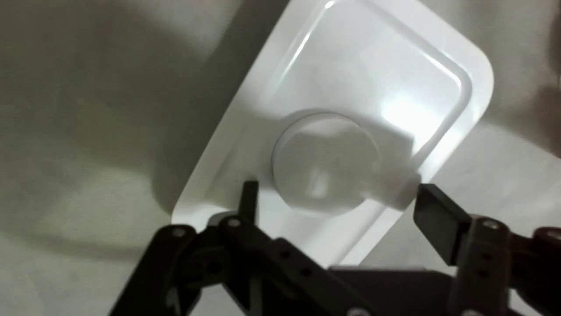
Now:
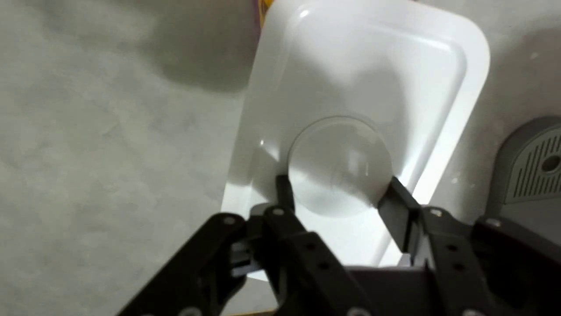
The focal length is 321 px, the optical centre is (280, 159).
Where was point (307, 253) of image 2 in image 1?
on the gripper
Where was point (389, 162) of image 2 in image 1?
moved
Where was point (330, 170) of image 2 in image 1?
moved
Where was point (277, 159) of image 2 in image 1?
moved
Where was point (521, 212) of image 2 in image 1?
out of view
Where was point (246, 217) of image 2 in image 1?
moved
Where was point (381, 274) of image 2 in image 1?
on the gripper
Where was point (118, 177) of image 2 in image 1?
out of view
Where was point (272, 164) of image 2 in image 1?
moved
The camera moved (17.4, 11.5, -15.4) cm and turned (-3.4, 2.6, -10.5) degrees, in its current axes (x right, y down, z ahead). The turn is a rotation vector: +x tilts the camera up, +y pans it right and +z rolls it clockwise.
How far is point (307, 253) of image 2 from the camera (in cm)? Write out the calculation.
In image 1: it moves with the camera, so can't triangulate
Estimated depth ≈ 9.3 cm
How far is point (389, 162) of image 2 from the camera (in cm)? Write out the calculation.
In image 1: it moved, so can't triangulate
Estimated depth ≈ 16.0 cm
